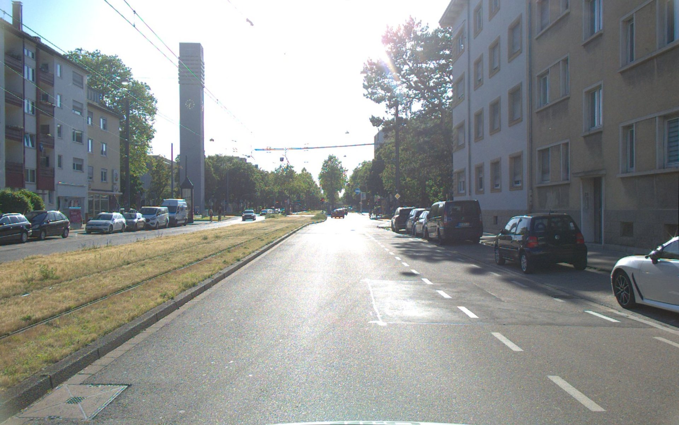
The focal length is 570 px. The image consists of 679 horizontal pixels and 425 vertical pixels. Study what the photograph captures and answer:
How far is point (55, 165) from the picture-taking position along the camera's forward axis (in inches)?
2104

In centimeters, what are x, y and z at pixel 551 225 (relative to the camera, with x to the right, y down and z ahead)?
(535, 41, 1481)

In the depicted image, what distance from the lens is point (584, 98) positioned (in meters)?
20.7

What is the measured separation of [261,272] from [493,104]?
2195 cm

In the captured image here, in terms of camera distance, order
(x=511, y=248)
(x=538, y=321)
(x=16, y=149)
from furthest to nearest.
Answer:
(x=16, y=149), (x=511, y=248), (x=538, y=321)

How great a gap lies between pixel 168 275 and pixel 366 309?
5.32 m

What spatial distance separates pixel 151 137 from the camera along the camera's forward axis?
7642 centimetres

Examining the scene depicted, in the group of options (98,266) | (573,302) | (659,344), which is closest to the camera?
(659,344)

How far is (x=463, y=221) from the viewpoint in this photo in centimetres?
2521

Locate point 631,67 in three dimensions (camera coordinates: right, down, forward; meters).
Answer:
(8.72, -4.10, 17.41)

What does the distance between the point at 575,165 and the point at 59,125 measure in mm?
48942

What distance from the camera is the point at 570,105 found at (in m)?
21.9

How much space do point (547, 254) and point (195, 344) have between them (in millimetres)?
10482

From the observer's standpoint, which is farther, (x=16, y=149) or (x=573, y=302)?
(x=16, y=149)

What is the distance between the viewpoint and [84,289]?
9.83 m

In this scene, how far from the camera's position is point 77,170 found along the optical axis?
191ft

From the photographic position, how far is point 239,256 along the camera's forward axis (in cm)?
1710

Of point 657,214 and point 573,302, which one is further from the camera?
point 657,214

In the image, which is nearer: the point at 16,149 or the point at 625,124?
the point at 625,124

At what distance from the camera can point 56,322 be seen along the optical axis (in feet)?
23.9

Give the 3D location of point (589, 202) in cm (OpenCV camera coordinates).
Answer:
(887, -21, 2072)

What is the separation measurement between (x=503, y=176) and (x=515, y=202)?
2.19 meters

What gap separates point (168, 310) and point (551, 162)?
63.8 feet
